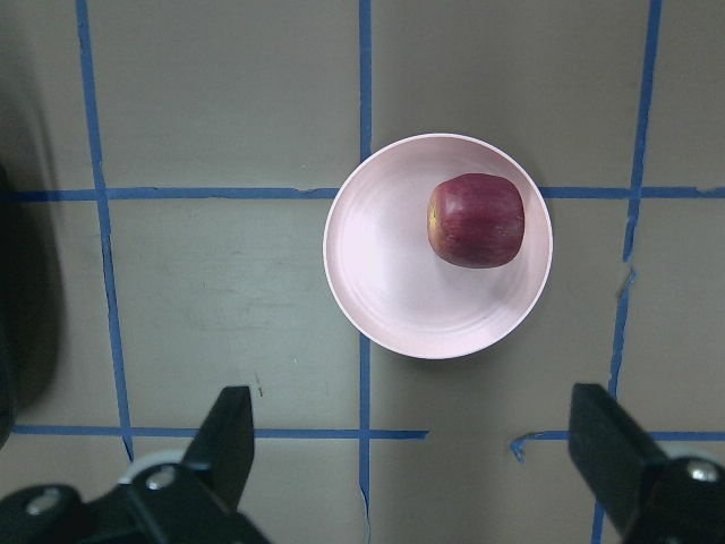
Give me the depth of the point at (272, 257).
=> approx. 48.7 centimetres
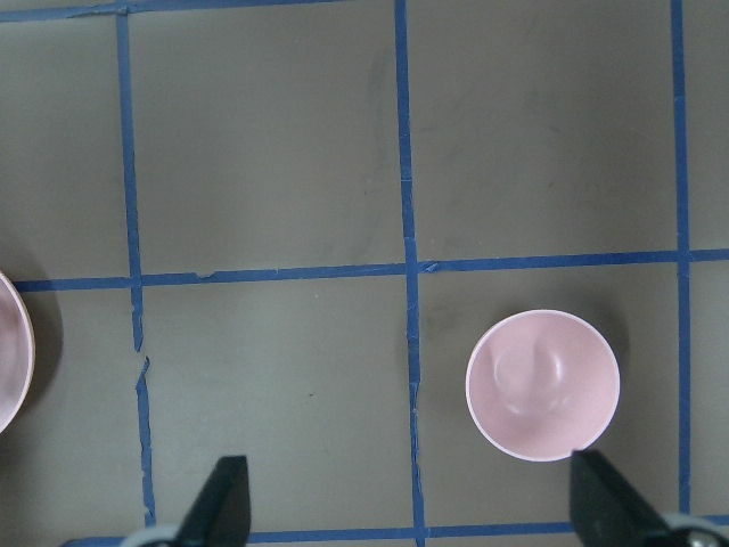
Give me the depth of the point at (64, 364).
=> approx. 47.0 centimetres
